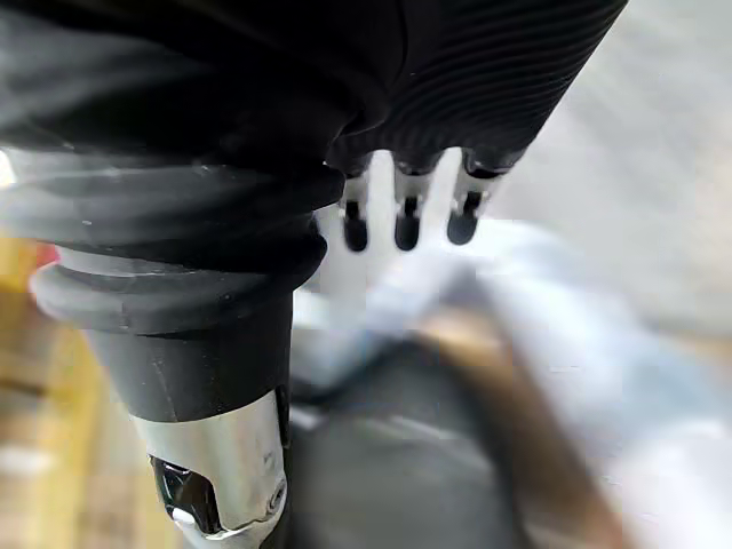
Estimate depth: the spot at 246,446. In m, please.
0.085 m
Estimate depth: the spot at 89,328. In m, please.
0.063 m
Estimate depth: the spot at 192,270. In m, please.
0.066 m
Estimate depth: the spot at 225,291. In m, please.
0.067 m
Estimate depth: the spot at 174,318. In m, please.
0.065 m
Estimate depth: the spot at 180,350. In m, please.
0.069 m
